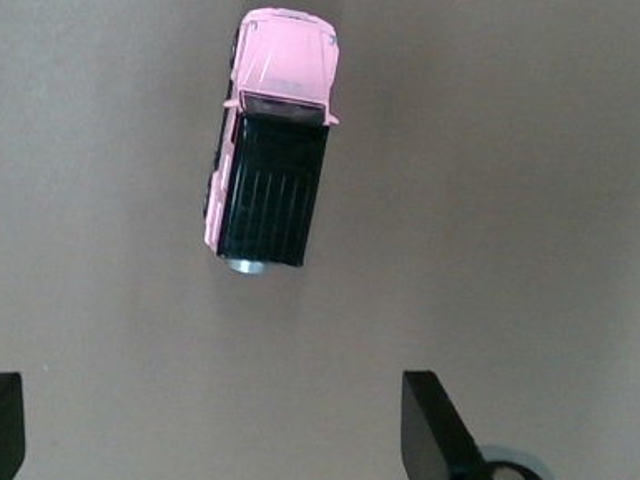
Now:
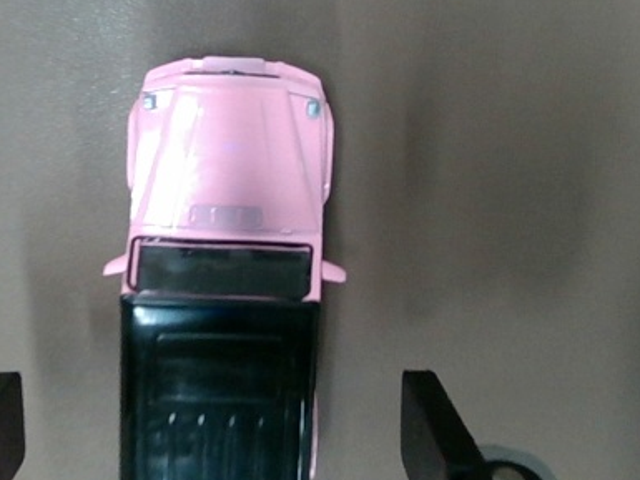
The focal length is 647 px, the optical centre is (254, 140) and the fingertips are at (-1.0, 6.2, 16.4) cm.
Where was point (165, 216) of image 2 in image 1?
[256, 83]
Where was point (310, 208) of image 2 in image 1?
[324, 88]
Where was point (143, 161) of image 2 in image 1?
[247, 55]
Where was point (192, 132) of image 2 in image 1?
[272, 44]
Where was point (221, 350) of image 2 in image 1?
[282, 141]
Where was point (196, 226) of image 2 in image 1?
[271, 89]
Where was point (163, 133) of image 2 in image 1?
[258, 43]
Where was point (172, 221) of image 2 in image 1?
[259, 85]
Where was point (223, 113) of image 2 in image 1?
[289, 37]
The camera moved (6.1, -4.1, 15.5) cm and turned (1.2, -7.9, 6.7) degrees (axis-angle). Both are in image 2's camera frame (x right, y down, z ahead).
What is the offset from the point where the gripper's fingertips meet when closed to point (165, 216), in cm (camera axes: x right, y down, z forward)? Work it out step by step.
In image 1: (256, 83)
Lens distortion: small
Corrected for the turn = (256, 83) rotated by (-1.2, 7.9, -6.7) degrees = (340, 91)
Parallax in x = 340 - 165 = 175 px
Pixels from centre = 340 - 254 = 86 px
Depth = (focal length * move right - pixels from centre * move ahead) / parallax = (647 * 6.1 - 86 * 15.5) / 175 = (3946.7 - 1333) / 175 = 2613.7 / 175 = 14.9 cm
Right of the camera = (x - centre x) * depth / focal length = (165 - 254) * 14.9 / 647 = -2.0 cm
Down from the camera = (y - centre y) * depth / focal length = (216 - 140) * 14.9 / 647 = 1.8 cm
Offset = (right, down, depth) - fingertips = (-2.0, 1.8, 14.9) - (-1.0, 6.2, 16.4) = (-1.0, -4.4, -1.5) cm
Would the fingertips close on that exact spot? no
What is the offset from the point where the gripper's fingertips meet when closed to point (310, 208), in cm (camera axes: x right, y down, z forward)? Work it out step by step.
In image 1: (324, 88)
Lens distortion: small
Corrected for the turn = (324, 88) rotated by (-1.2, 7.9, -6.7) degrees = (410, 87)
Parallax in y = 87 - 208 = -121 px
Pixels from centre = 87 - 140 = -53 px
Depth = (focal length * move down - pixels from centre * move ahead) / parallax = (647 * (-4.1) - (-53) * 15.5) / (-121) = (-2652.7 - (-821.5)) / (-121) = -1831.2 / (-121) = 15.1 cm
Right of the camera = (x - centre x) * depth / focal length = (310 - 254) * 15.1 / 647 = 1.3 cm
Down from the camera = (y - centre y) * depth / focal length = (208 - 140) * 15.1 / 647 = 1.6 cm
Offset = (right, down, depth) - fingertips = (1.3, 1.6, 15.1) - (-1.0, 6.2, 16.4) = (2.3, -4.6, -1.3) cm
Would the fingertips close on that exact spot? no
